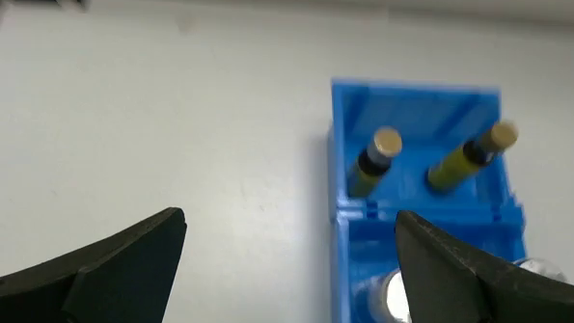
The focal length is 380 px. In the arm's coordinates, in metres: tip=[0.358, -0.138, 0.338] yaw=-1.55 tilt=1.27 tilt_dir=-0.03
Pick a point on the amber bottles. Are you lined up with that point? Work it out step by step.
Amber bottles: pixel (374, 160)
Where the gripper would land if it went straight down: (260, 291)
Gap right in the image ≈ 0.104 m
Gap up in the image ≈ 0.115 m
Image right, in the arm's axes = (cos(yaw), sin(yaw)) = (cos(-1.55), sin(-1.55)) = (0.021, -1.000)
Image up, in the arm's axes = (-sin(yaw), cos(yaw)) = (1.000, 0.021)
Move = gap right · image right + gap up · image up = 0.104 · (0.021, -1.000) + 0.115 · (1.000, 0.021) = (0.117, -0.102) m
New position = tip + move = (0.358, -0.138) + (0.117, -0.102) = (0.475, -0.240) m
Distance to move = √(0.117² + (-0.102)²) = 0.155 m
Lined up (within 0.02 m)? 0.155 ≥ 0.02, so no
